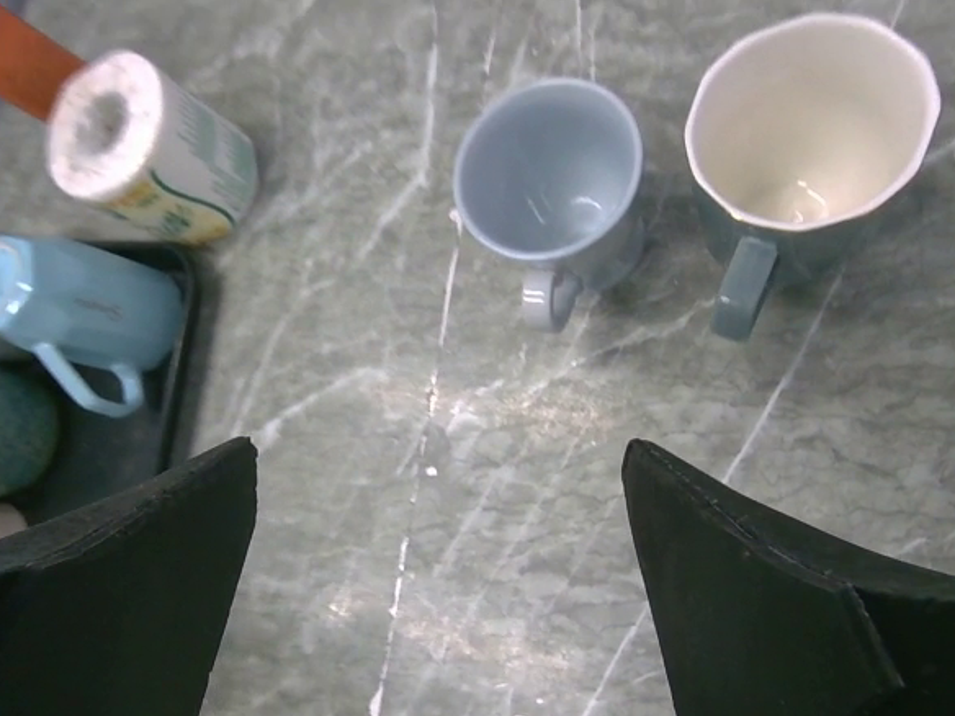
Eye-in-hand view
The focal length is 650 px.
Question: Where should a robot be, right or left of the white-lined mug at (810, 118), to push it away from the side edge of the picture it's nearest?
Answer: Right

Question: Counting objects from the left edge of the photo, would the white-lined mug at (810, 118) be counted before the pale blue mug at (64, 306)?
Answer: No

